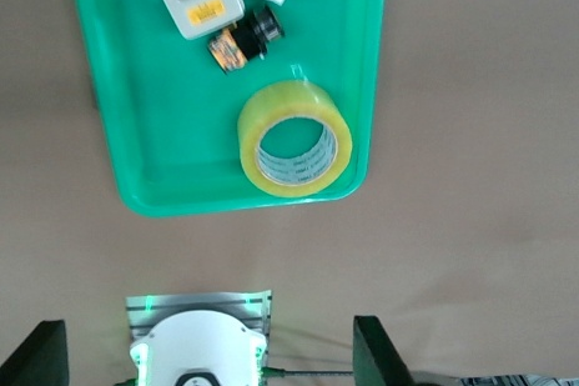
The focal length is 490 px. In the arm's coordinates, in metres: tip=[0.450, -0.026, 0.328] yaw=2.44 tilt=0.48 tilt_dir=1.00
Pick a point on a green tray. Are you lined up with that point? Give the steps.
Green tray: pixel (109, 90)
Spot straight below the gripper: (205, 35)
Error right in the image ≈ -0.094 m
Error up in the image ≈ -0.058 m
Image right, in the arm's axes = (cos(yaw), sin(yaw)) = (cos(2.44), sin(2.44)) = (-0.764, 0.645)
Image up, in the arm's axes = (-sin(yaw), cos(yaw)) = (-0.645, -0.764)
Move = error right · image right + error up · image up = -0.094 · (-0.764, 0.645) + (-0.058) · (-0.645, -0.764) = (0.109, -0.016) m
Goal = tip + move = (0.450, -0.026) + (0.109, -0.016) = (0.559, -0.042) m
Distance to move = √(0.109² + (-0.016)²) = 0.110 m
Lined up (within 0.02 m)? 0.110 ≥ 0.02, so no
